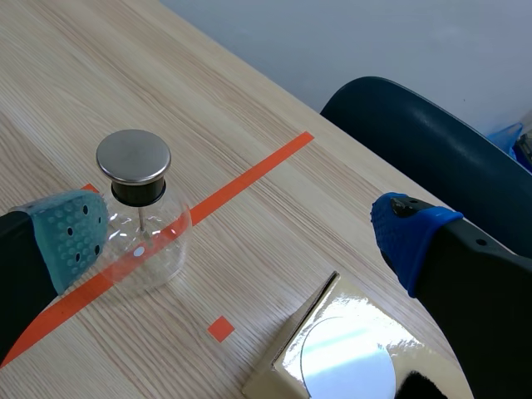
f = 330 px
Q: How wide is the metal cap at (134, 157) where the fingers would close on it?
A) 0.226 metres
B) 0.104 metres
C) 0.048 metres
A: C) 0.048 metres
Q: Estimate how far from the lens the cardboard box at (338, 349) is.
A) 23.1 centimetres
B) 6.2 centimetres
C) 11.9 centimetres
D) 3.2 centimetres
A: A) 23.1 centimetres
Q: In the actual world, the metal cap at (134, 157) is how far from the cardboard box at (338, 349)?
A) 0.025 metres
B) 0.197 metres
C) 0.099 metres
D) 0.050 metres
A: B) 0.197 metres
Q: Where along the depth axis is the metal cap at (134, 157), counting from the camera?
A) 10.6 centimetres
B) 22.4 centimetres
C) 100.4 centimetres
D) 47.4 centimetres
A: B) 22.4 centimetres
